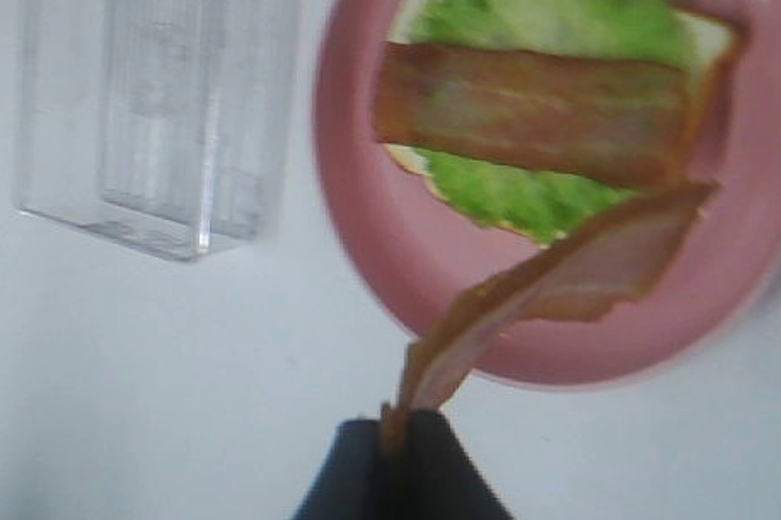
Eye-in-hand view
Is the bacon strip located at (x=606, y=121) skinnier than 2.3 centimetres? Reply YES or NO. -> NO
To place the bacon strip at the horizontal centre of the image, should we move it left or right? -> Left
